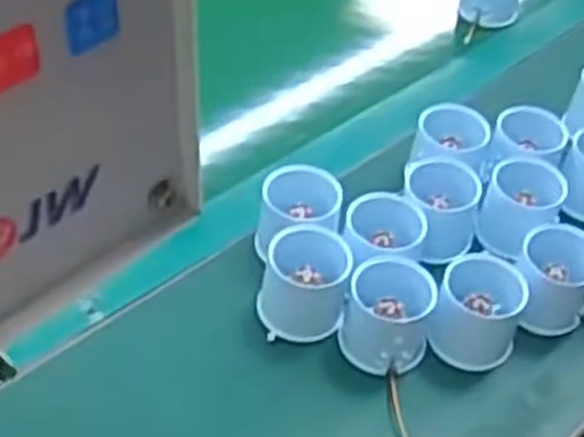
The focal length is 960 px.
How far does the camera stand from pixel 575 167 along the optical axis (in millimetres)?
696

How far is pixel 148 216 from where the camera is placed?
231 millimetres

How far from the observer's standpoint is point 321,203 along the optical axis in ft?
2.10

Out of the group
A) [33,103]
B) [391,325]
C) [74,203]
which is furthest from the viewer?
[391,325]

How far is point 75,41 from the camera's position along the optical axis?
0.19 meters

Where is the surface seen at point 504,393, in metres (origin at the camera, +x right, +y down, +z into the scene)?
(0.132, 0.109, 0.594)

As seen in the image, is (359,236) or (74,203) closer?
(74,203)

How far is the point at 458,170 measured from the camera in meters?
0.65

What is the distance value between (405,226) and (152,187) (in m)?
0.41

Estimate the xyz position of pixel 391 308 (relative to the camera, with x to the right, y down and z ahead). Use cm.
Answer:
(6.0, 5.4, 57.9)

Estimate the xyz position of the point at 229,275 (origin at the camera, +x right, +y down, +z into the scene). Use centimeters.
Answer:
(-4.1, 3.8, 63.9)

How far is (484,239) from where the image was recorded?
0.67 meters

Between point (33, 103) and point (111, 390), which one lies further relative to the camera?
point (111, 390)

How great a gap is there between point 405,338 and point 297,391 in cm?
7.7

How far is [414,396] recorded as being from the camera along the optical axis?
0.58 metres

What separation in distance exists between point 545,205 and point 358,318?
0.17 m

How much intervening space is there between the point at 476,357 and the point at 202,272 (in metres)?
0.19

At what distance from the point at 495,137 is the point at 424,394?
21.4 centimetres

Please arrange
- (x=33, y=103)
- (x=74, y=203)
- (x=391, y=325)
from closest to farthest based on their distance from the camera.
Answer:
1. (x=33, y=103)
2. (x=74, y=203)
3. (x=391, y=325)

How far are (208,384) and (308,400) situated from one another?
0.07 meters

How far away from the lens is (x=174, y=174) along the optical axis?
232 mm

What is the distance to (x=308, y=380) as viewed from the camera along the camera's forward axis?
1.961 feet

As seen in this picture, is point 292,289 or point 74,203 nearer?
point 74,203
